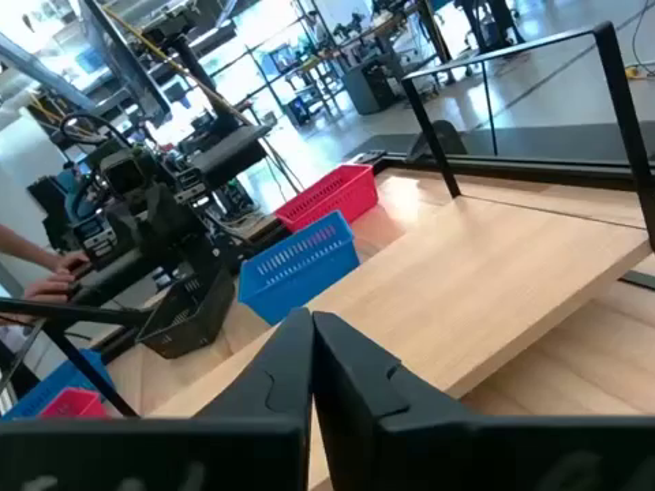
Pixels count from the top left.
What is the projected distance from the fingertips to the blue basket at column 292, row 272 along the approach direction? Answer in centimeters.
28.2 centimeters
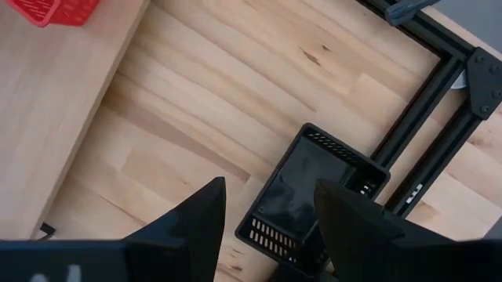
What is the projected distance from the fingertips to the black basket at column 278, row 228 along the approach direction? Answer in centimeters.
18.5 centimeters
